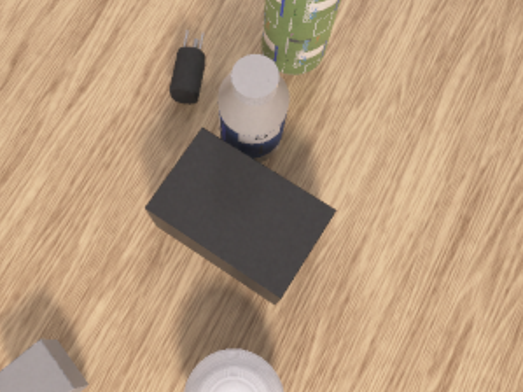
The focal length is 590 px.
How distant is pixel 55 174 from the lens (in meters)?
0.454

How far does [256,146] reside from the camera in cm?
42.2

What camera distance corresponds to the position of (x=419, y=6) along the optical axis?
505 mm

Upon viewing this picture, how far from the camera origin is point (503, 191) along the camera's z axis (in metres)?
0.467

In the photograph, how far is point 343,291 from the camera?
1.450 feet
